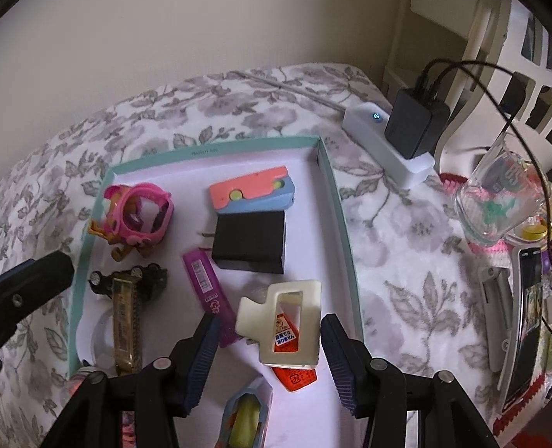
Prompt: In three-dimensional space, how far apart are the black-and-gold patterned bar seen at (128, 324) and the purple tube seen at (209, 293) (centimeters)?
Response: 6.4 cm

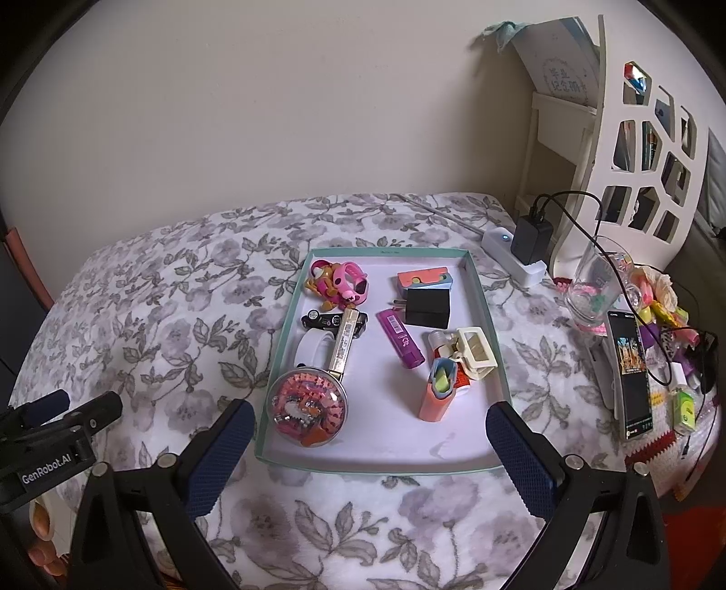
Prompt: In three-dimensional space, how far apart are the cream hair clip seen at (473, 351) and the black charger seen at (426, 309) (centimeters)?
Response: 7.2 cm

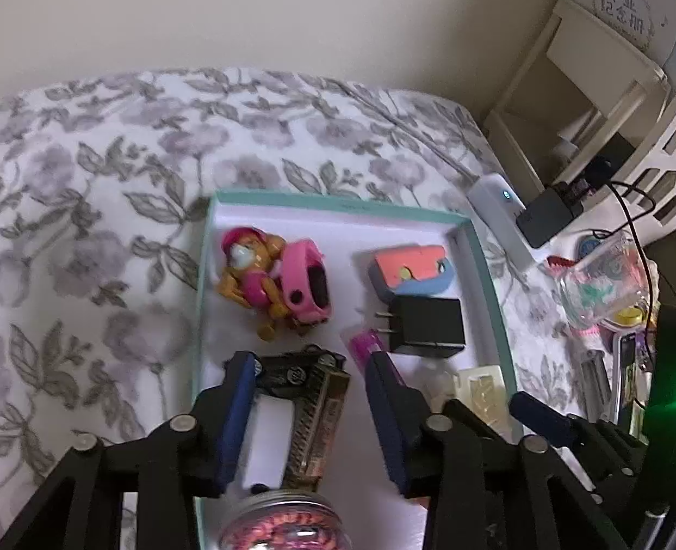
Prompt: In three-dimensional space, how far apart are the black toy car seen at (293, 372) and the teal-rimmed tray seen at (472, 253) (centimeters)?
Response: 19.9 cm

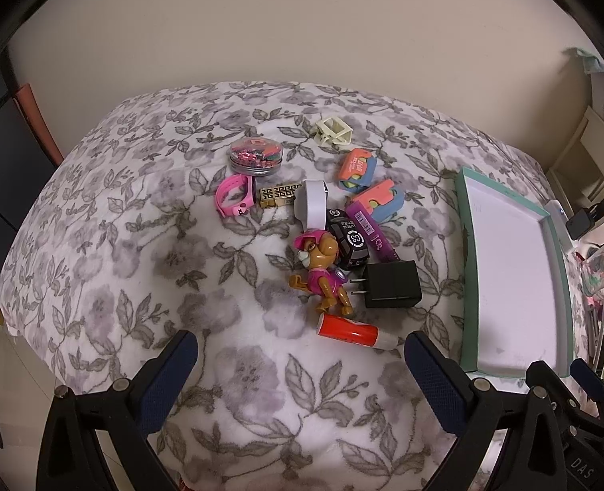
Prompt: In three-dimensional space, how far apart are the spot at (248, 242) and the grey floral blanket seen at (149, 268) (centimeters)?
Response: 12.4 cm

